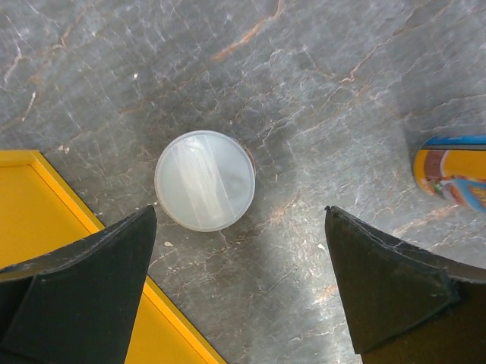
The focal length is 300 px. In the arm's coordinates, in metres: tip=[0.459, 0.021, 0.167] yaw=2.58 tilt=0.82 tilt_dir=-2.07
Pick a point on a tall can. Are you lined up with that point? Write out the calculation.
Tall can: at (449, 164)
Going straight down, the gripper lands at: (246, 198)
Error right in the image ≈ 0.163 m
Error up in the image ≈ 0.025 m
Image right, in the arm's axes = (cos(yaw), sin(yaw)) = (cos(2.58), sin(2.58)) = (-0.846, 0.533)
Image up, in the arm's axes = (-sin(yaw), cos(yaw)) = (-0.533, -0.846)
Move = error right · image right + error up · image up = 0.163 · (-0.846, 0.533) + 0.025 · (-0.533, -0.846) = (-0.151, 0.066) m
New position = tip + move = (0.459, 0.021) + (-0.151, 0.066) = (0.308, 0.087) m
Length of the move = √((-0.151)² + 0.066²) = 0.165 m
Lined up (within 0.02 m)? 0.165 ≥ 0.02, so no
